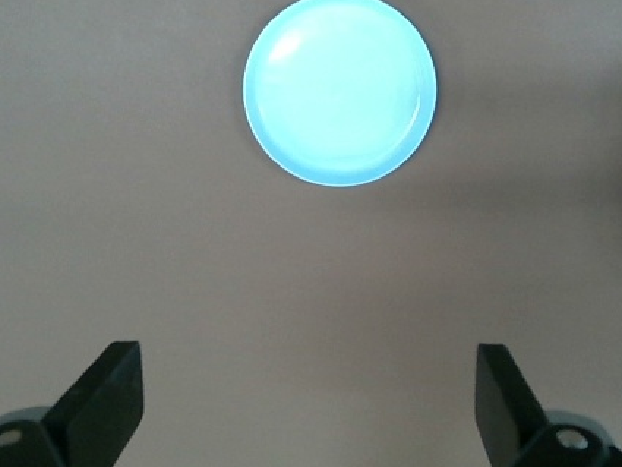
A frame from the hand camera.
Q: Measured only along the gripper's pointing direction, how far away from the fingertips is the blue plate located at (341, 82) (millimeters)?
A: About 403 mm.
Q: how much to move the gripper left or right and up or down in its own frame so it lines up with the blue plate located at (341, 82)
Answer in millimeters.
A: Right: 7 mm / up: 104 mm.
